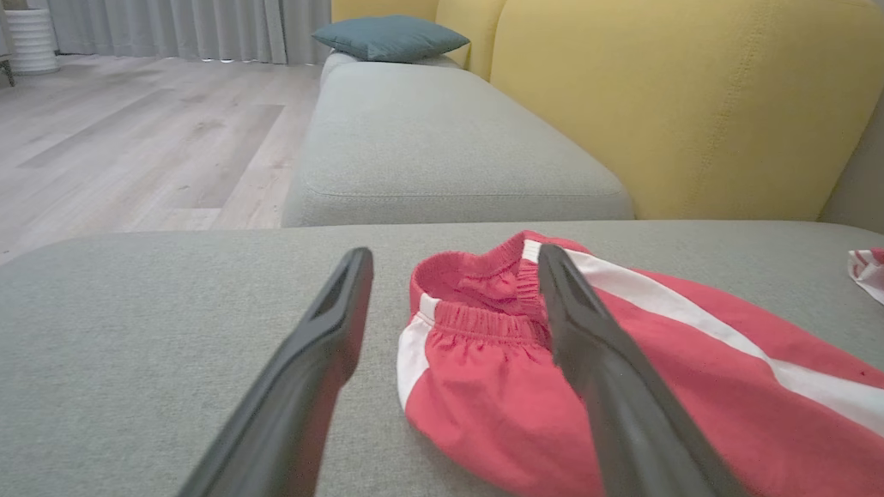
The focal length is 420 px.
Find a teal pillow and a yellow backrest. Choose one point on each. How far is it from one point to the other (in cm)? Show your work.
Teal pillow: pixel (393, 38), depth ≈ 158.1 cm
Yellow backrest: pixel (705, 74), depth ≈ 60.4 cm
Offset across the image ≈ 76.5 cm
Depth offset = 158.1 - 60.4 = 97.7 cm
Distance = √(offset across the image² + depth offset²) = √(76.5² + 97.7²) = 124.1 cm
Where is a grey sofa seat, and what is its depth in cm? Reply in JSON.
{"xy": [84, 366], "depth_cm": 24.4}
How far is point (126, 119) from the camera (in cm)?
180.1
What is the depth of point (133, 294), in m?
0.307
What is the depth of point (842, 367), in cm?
21.7
